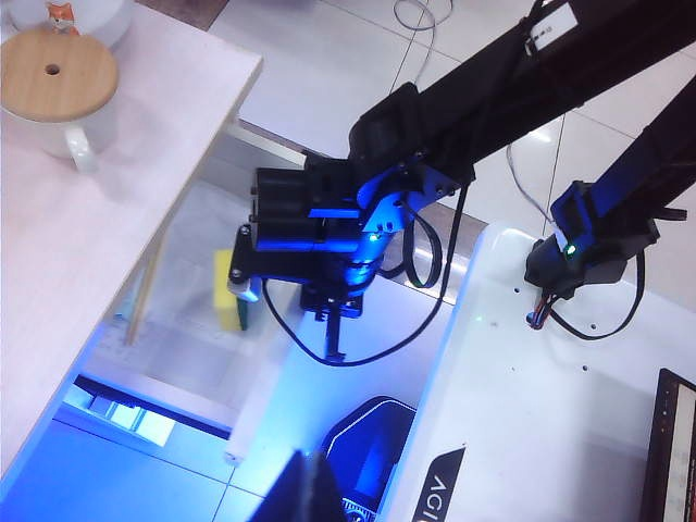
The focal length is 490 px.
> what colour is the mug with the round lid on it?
white
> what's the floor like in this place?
it's a floor of large, pale tiles.
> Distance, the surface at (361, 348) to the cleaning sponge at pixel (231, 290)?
86.1 cm
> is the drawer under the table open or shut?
open
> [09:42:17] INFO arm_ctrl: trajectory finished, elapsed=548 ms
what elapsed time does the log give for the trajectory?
548 ms
